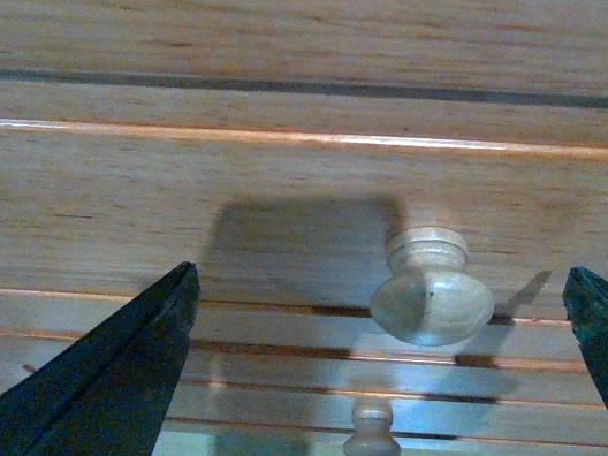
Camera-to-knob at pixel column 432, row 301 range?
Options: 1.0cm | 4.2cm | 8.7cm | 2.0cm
8.7cm
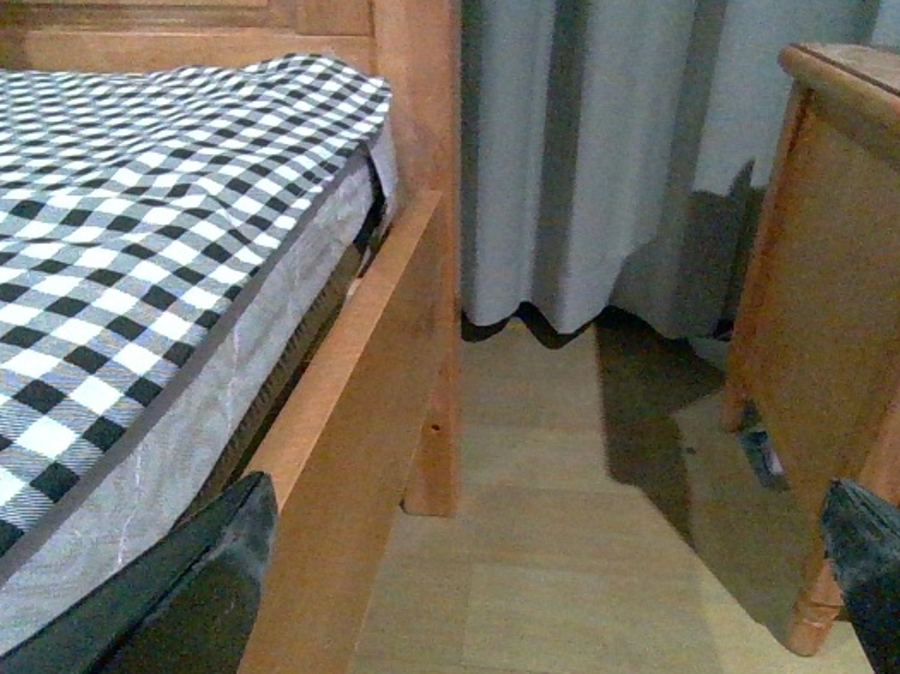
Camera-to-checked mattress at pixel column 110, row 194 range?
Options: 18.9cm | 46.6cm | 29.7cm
29.7cm
